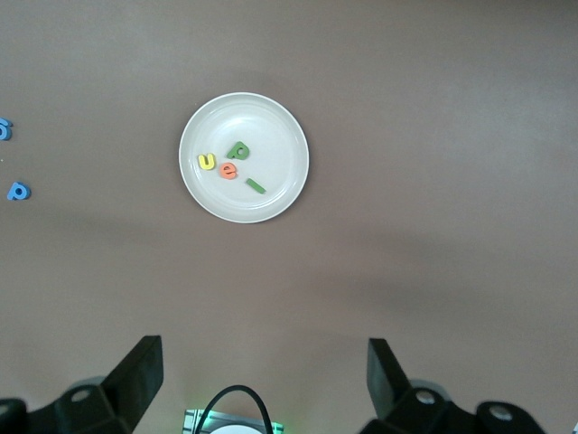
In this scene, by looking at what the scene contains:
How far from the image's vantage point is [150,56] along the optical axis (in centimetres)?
52.1

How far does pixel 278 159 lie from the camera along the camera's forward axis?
0.555m

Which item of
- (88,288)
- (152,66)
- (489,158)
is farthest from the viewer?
(88,288)

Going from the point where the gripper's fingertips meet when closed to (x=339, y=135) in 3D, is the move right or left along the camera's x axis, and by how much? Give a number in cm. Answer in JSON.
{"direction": "right", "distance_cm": 8.6}

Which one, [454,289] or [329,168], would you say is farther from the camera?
[454,289]

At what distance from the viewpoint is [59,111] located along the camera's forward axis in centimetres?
53.9

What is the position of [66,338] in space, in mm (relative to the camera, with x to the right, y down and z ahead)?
(-413, 221, 636)

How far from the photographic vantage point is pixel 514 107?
54.1 cm

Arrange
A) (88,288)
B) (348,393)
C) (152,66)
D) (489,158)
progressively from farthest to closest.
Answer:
(348,393)
(88,288)
(489,158)
(152,66)

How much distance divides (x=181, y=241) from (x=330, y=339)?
1.038 feet

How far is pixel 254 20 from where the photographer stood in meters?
0.510

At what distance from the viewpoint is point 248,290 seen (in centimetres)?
61.3

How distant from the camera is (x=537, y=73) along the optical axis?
1.737 ft

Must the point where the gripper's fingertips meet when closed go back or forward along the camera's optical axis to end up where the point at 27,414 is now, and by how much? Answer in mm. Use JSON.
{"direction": "back", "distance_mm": 59}

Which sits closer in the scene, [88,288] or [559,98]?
[559,98]

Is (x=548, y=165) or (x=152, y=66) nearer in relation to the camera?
(x=152, y=66)

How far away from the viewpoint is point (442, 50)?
20.51 inches

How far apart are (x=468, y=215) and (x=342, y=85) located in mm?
299

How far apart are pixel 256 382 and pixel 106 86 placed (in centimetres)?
57.0

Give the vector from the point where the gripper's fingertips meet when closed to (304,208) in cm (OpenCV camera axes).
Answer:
(3.3, -7.6, 41.4)

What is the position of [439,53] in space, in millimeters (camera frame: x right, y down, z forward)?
(223, -248, 522)

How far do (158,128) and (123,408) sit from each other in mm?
501

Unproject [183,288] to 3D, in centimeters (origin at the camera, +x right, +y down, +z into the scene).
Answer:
(-18.9, 12.4, 61.2)

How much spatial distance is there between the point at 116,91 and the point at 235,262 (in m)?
0.327

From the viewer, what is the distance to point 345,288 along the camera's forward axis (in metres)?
0.612

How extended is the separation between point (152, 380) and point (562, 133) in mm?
669

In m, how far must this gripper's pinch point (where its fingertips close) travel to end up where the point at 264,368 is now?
0.535
